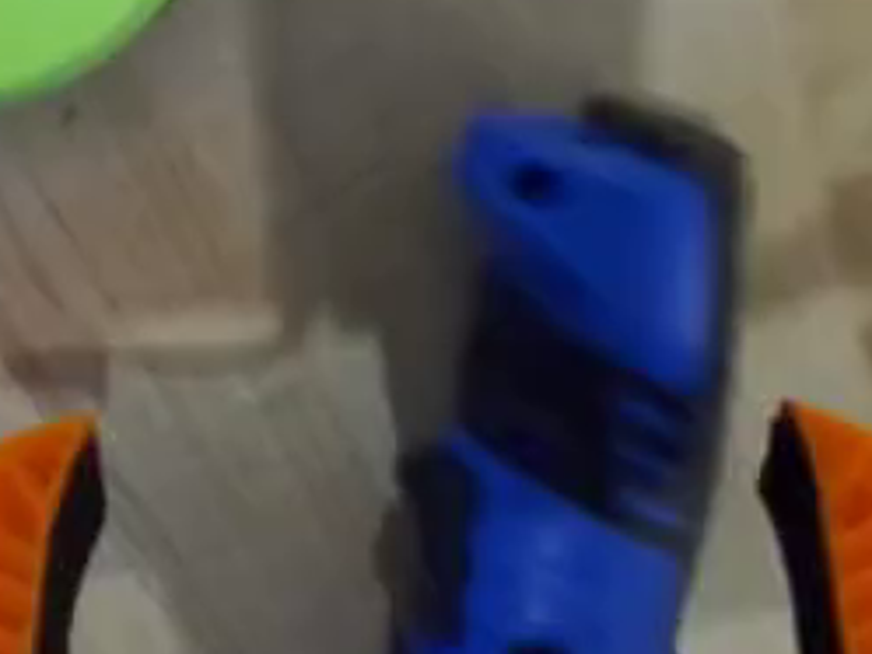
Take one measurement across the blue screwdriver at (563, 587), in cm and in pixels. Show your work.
Physical size ≈ 4.8 cm
Opposite edges: (410, 563), (683, 607)
Size in the image = √((683 − 410)² + (607 − 563)²) = 277 px
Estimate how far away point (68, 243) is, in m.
0.207
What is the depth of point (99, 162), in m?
0.200
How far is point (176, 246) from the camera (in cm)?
20.9
